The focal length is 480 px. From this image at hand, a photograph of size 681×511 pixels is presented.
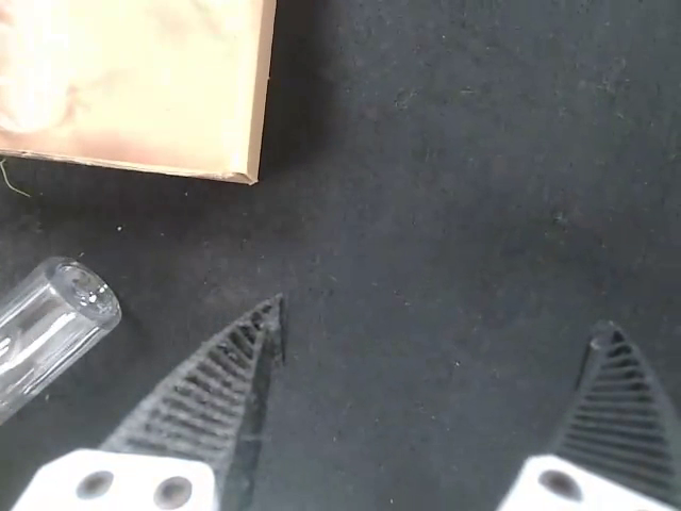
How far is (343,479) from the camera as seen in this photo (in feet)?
0.811

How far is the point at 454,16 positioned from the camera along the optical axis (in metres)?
0.236

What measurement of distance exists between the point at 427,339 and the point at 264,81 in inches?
5.71

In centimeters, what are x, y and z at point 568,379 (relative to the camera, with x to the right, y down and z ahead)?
(12.0, 6.6, 24.8)

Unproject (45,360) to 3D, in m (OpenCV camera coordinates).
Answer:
(-0.141, 0.054, 0.237)

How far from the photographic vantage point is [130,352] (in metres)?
0.239

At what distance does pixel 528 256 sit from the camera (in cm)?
24.5

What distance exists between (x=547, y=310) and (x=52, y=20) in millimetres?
278

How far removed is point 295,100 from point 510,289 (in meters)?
0.143

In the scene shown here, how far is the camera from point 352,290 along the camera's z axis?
0.242m

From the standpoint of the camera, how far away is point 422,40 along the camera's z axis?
0.236 metres

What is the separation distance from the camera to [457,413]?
0.812 feet

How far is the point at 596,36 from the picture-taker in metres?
0.239

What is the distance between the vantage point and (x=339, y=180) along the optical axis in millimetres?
239

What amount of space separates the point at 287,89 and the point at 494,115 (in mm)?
102

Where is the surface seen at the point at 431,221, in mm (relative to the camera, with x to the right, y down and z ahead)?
(48, -14, 242)

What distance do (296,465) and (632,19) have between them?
28.0cm

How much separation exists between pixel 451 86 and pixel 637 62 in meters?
0.095
